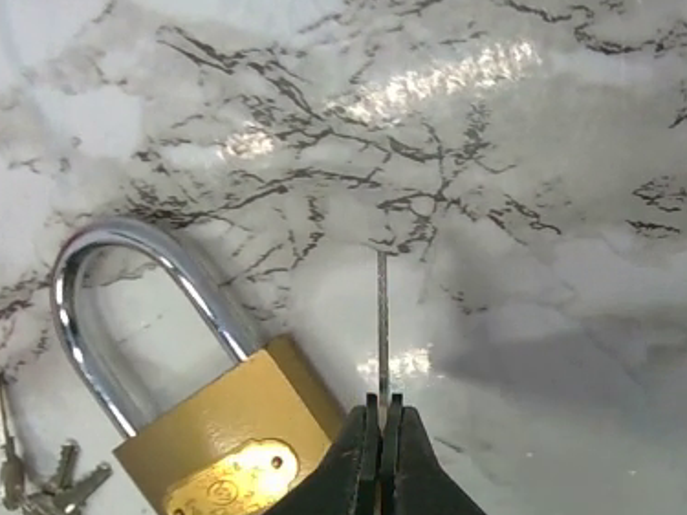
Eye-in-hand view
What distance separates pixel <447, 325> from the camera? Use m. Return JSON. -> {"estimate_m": 0.157}
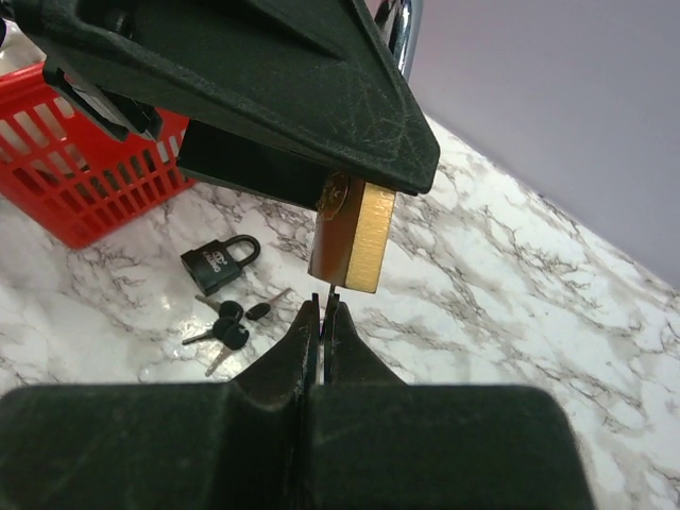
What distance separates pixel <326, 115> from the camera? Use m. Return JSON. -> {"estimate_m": 0.095}
